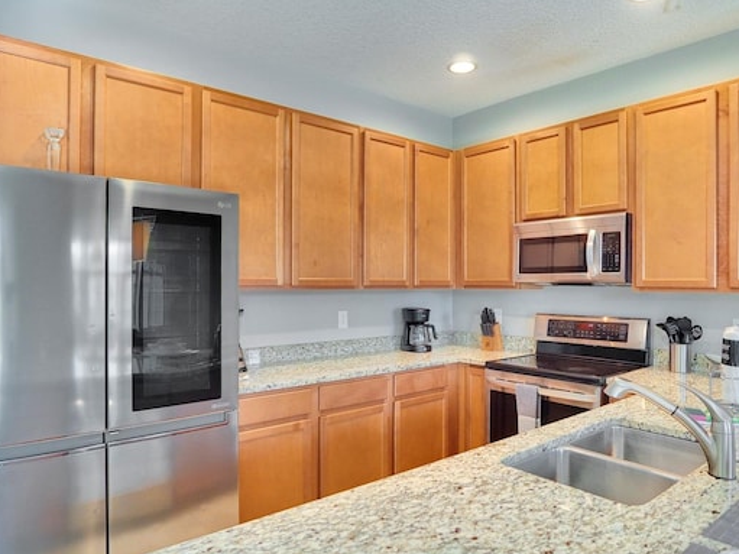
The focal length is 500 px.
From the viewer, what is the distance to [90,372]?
1902mm

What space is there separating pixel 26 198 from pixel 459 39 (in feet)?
7.05

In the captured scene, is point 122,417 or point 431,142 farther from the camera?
point 431,142

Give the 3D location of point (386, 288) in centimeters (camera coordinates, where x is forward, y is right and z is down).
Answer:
(340, 12, 8)

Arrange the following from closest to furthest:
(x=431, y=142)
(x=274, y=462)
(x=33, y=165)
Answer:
1. (x=33, y=165)
2. (x=274, y=462)
3. (x=431, y=142)

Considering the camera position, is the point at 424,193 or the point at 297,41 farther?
the point at 424,193

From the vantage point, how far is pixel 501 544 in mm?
905

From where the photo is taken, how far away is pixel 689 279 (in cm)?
255

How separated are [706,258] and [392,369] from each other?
1773mm

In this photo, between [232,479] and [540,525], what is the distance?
1673 millimetres

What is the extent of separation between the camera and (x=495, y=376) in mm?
3069

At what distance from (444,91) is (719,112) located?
5.46 ft

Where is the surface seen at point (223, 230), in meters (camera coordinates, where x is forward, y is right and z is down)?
(2.32, -0.66, -0.21)

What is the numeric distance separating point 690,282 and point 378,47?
2086mm

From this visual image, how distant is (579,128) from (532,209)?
1.83ft

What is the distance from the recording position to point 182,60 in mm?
2805

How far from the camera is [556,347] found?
339cm

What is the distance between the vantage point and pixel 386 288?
11.2ft

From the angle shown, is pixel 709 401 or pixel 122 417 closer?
pixel 709 401

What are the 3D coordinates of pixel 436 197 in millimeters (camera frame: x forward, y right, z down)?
(3701, 494, -584)

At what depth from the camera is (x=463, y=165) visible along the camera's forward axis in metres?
3.75

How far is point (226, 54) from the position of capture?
2.94 m

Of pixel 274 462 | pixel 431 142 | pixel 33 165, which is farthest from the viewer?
pixel 431 142
